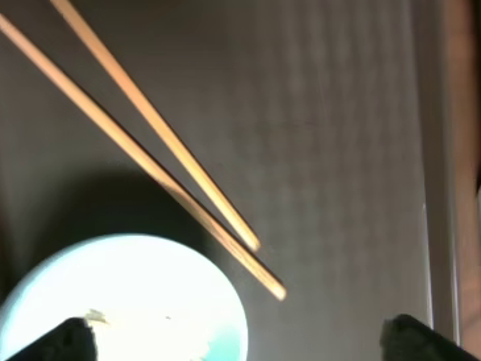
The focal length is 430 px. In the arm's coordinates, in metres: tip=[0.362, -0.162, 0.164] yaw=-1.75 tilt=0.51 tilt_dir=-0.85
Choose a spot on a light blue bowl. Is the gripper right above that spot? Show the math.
Light blue bowl: at (133, 272)
Going straight down, the gripper lands at: (150, 239)
Gap right in the image ≈ -0.006 m
Gap up in the image ≈ -0.021 m
Image right, in the arm's axes = (cos(yaw), sin(yaw)) = (cos(-1.75), sin(-1.75)) = (-0.178, -0.984)
Image up, in the arm's axes = (-sin(yaw), cos(yaw)) = (0.984, -0.178)
Move = gap right * image right + gap up * image up = -0.006 * (-0.178, -0.984) + (-0.021) * (0.984, -0.178) = (-0.020, 0.010) m
Target = tip + move = (0.362, -0.162) + (-0.020, 0.010) = (0.342, -0.152) m
Length of the move = sqrt((-0.020)^2 + 0.010^2) = 0.022 m
Lined up (within 0.02 m)? 0.022 >= 0.02, so no
